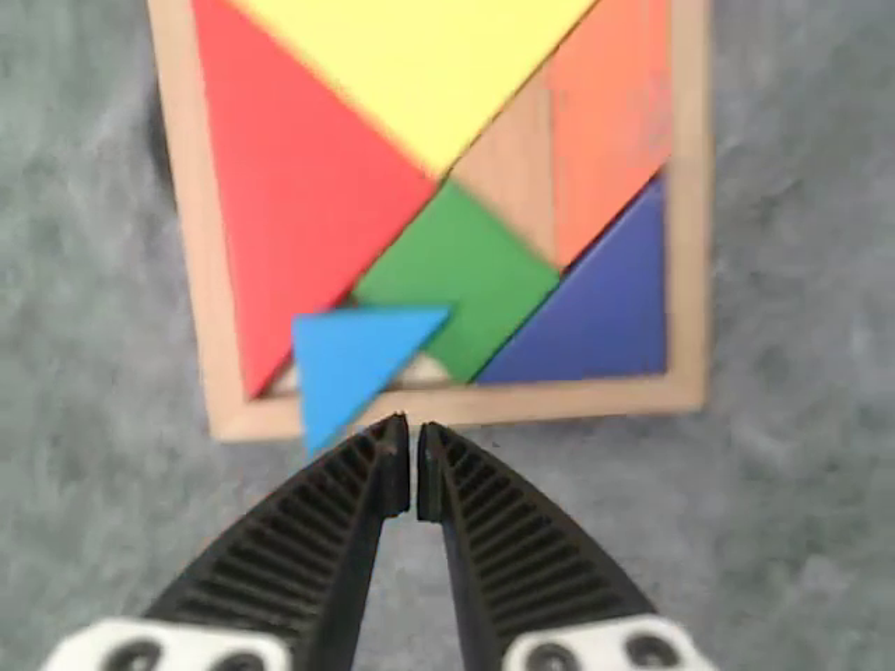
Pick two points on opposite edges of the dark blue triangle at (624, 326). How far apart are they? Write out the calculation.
Physical size ≈ 3.4 cm
Edge pixels: (565, 276), (665, 362)
Size in pixels = √((665 - 565)² + (362 - 276)²) = 132 px
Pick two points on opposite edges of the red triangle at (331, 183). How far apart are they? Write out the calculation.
Physical size ≈ 4.8 cm
Edge pixels: (220, 198), (422, 171)
Size in pixels = √((422 - 220)² + (198 - 171)²) = 204 px
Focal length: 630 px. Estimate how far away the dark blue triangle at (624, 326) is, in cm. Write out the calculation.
Distance = focal length × physical size / size in pixels = 630 × 3.4 / 132 = 16.2 cm
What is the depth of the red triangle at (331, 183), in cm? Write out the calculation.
Distance = focal length × physical size / size in pixels = 630 × 4.8 / 204 = 14.8 cm
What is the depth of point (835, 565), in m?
0.179
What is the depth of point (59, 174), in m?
0.155
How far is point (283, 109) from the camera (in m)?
0.148
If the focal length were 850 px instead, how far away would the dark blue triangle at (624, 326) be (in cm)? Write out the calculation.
Distance = focal length × physical size / size in pixels = 850 × 3.4 / 132 = 21.9 cm
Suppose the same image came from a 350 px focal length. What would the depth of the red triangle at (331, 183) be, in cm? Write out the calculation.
Distance = focal length × physical size / size in pixels = 350 × 4.8 / 204 = 8.2 cm
